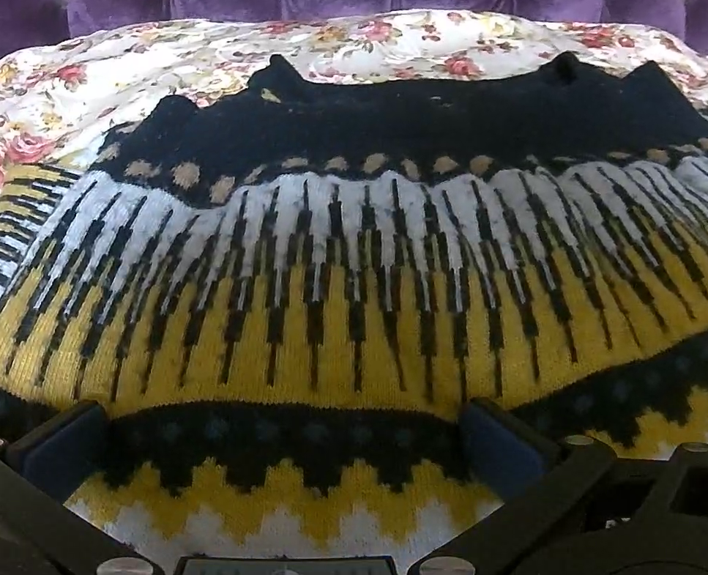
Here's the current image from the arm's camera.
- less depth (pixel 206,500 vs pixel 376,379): pixel 206,500
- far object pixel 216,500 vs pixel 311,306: pixel 311,306
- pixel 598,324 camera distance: 13.8 cm
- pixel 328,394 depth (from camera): 12.8 cm
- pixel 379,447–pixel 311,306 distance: 4.2 cm
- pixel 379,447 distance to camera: 12.1 cm
